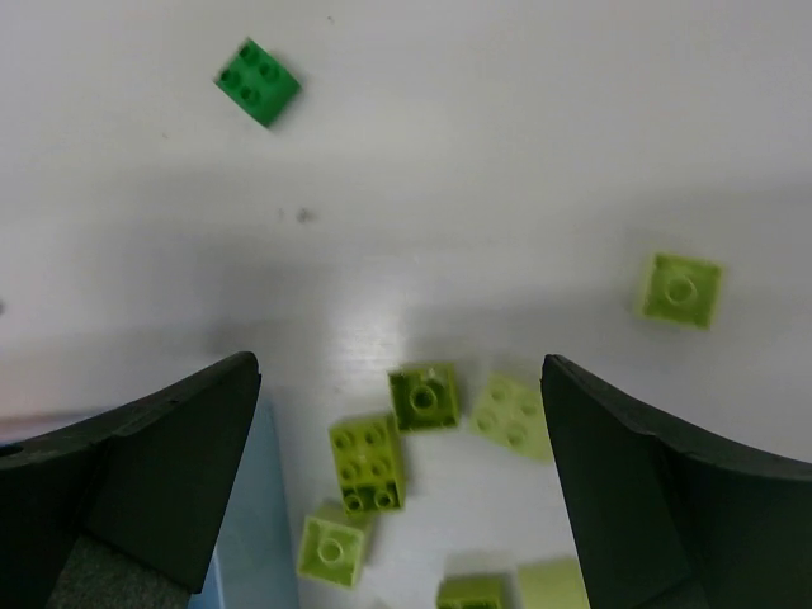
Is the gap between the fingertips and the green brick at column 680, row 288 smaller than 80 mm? no
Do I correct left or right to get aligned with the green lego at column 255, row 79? left
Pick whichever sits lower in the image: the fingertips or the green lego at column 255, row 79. the fingertips
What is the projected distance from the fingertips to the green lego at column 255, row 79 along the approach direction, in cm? 18.4 cm
